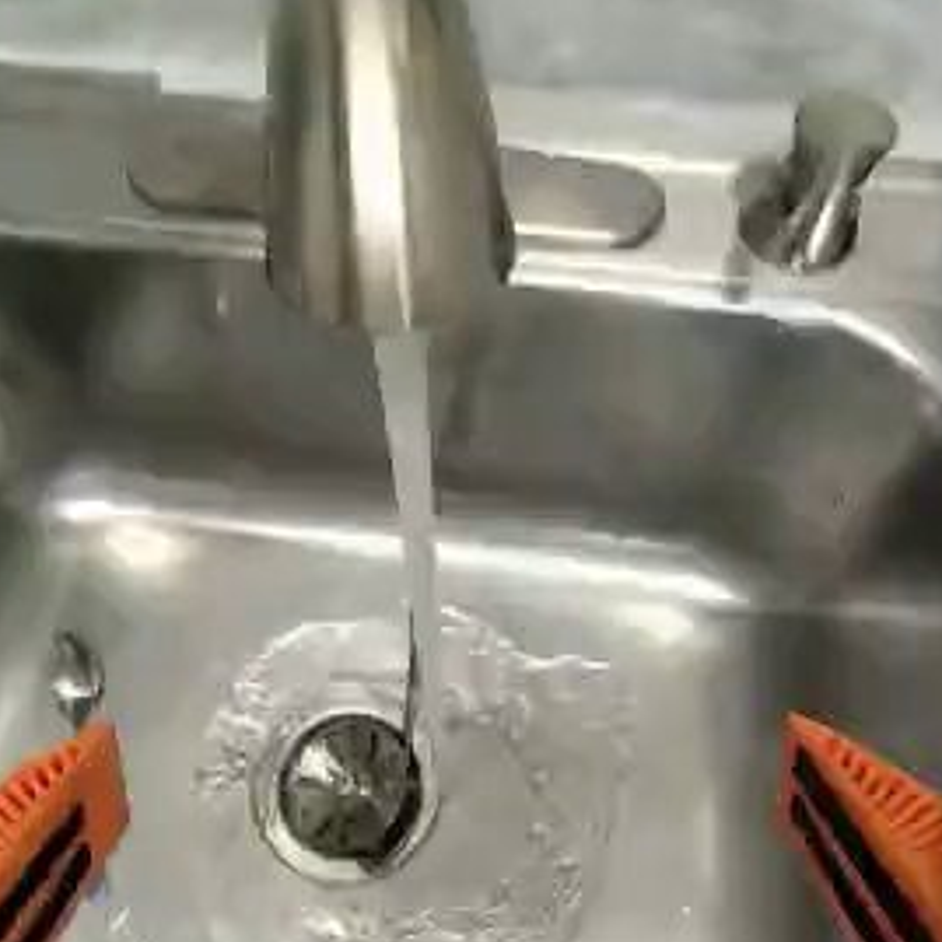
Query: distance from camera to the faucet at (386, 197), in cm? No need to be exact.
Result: 16 centimeters, roughly.
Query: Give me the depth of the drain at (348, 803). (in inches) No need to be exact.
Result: Maybe 20 inches.
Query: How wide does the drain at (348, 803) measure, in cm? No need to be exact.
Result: I'd say 10 centimeters.
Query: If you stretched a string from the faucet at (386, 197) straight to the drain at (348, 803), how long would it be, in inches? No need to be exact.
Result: About 16 inches apart.
